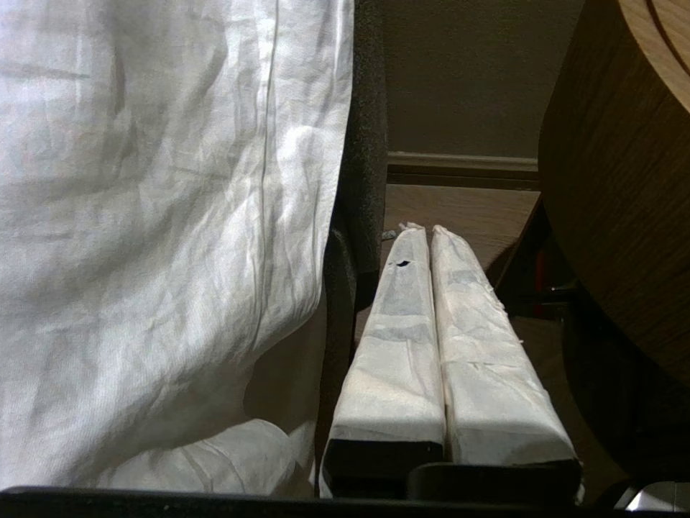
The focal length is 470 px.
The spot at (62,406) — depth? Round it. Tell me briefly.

Depth: 13 cm.

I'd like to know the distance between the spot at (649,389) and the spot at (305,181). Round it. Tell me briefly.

Best guess: 60 cm.

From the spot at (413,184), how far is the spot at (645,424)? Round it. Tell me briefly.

About 57 cm, straight-line.

